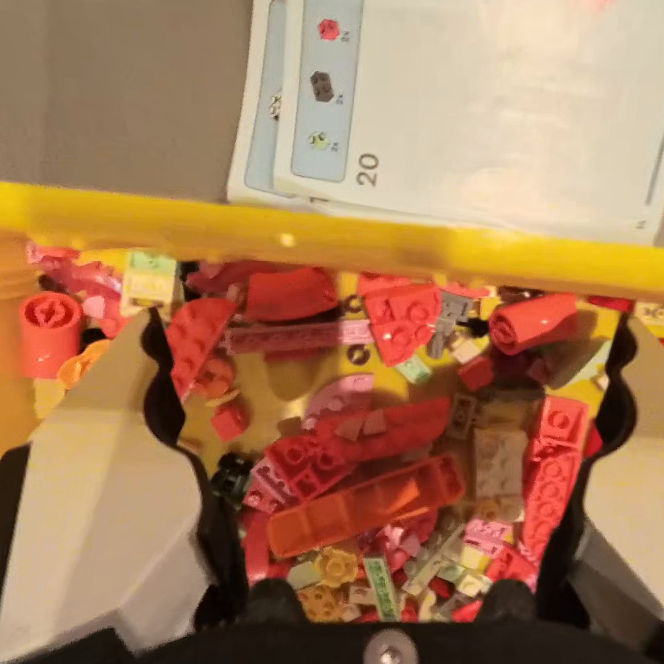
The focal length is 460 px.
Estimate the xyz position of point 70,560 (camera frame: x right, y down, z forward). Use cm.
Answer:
(-3.5, 3.2, 6.8)

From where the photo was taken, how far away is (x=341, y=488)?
0.17m

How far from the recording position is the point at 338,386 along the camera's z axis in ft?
0.52

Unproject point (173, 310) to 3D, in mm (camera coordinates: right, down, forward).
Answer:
(-50, -7, 162)

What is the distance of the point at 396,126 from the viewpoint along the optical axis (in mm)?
143

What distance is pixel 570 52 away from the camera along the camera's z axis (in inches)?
5.13

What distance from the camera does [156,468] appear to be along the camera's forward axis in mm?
81

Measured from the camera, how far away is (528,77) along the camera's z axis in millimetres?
134

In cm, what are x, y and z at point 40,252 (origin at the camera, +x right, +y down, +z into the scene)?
(-8.9, -2.4, 16.0)

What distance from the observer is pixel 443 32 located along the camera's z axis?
0.13m

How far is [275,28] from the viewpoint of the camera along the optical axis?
0.14m

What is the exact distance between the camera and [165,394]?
4.03 inches
